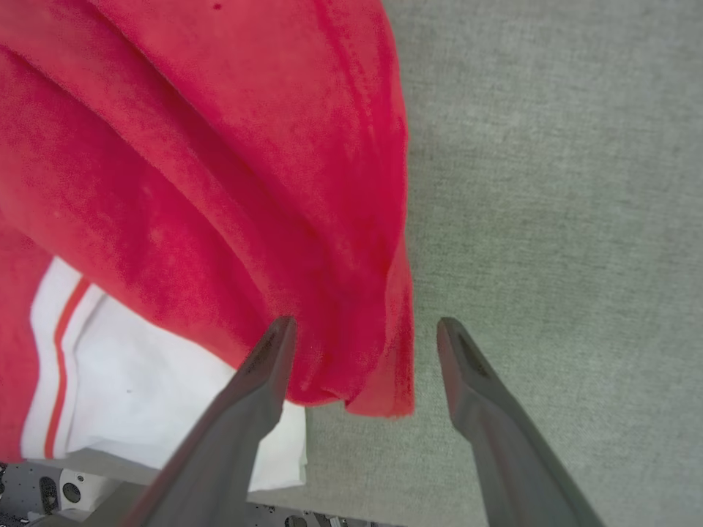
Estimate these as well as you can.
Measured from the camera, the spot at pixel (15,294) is 0.127 meters away.
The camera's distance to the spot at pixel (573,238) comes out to 0.118 meters.
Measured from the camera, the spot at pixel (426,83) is 0.111 meters away.
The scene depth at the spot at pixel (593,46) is 0.106 meters.
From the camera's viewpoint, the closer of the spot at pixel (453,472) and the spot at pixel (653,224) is the spot at pixel (653,224).
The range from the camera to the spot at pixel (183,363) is 0.134 meters.
